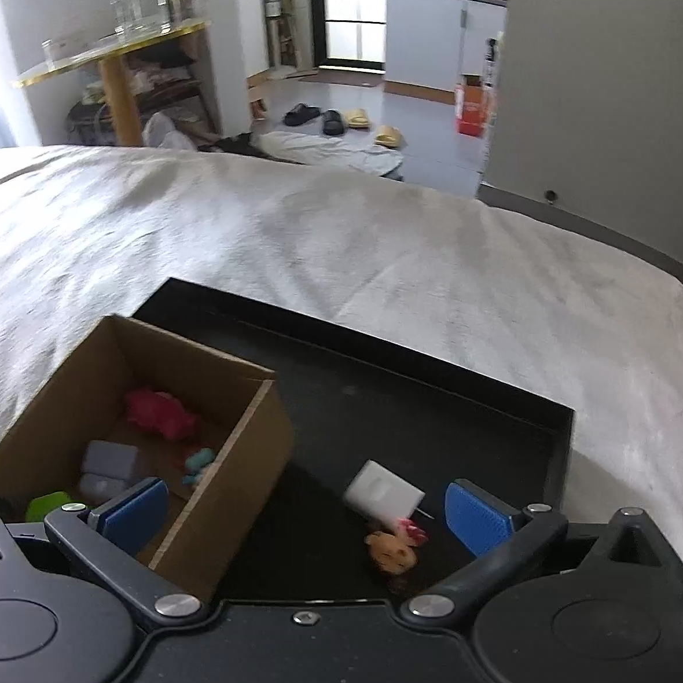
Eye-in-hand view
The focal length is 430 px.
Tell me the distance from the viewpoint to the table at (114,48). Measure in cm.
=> 68.9 centimeters.
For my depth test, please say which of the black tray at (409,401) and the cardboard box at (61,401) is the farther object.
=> The black tray.
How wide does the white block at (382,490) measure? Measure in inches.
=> 2.0 inches.
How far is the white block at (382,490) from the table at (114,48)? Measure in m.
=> 1.033 meters.
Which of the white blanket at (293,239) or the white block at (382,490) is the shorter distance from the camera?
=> The white block.
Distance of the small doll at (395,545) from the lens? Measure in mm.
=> 270 millimeters.
